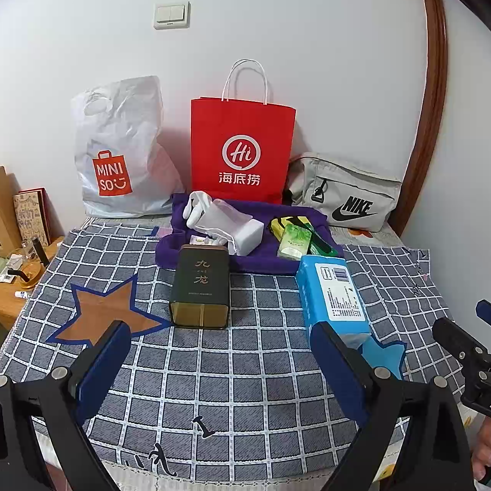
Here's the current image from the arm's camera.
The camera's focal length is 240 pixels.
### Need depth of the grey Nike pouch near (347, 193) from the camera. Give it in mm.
Somewhere near 521 millimetres.

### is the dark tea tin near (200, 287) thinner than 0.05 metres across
no

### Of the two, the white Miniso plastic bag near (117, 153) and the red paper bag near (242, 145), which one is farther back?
That would be the red paper bag.

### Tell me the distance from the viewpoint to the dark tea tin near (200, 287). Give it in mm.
Approximately 315 millimetres.

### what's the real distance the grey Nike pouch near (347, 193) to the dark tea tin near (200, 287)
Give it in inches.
17.8 inches

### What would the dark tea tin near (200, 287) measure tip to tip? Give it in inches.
That's around 5.2 inches.

